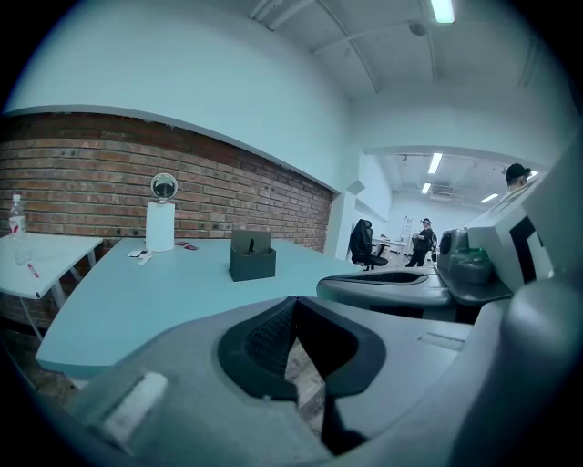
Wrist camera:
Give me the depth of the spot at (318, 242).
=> around 5.9 feet
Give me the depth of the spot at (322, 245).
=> around 6.2 feet
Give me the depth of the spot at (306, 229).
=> around 5.1 feet
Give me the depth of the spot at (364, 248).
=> around 7.9 feet
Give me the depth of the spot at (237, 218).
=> around 3.1 feet
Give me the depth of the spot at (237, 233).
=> around 1.5 feet
